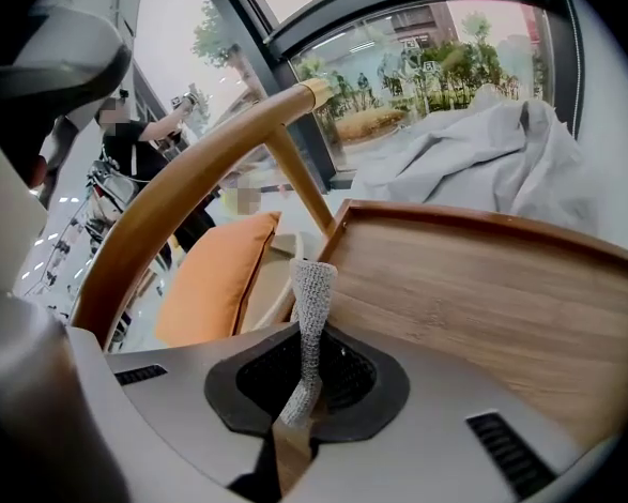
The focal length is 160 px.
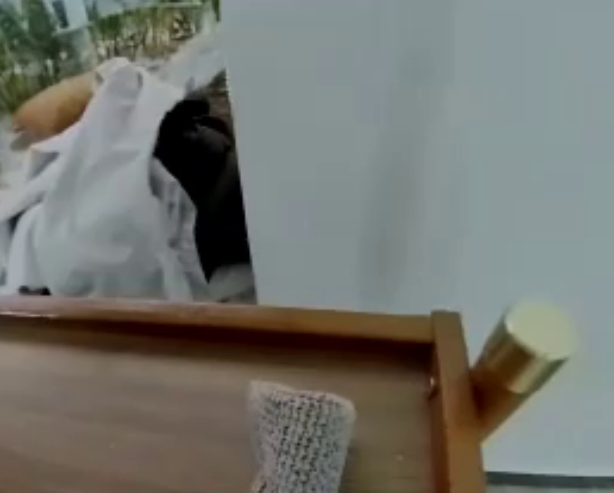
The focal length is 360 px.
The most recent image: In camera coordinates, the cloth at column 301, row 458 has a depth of 78 millimetres.
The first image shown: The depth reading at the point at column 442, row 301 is 94 millimetres.
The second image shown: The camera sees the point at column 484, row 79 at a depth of 232 millimetres.
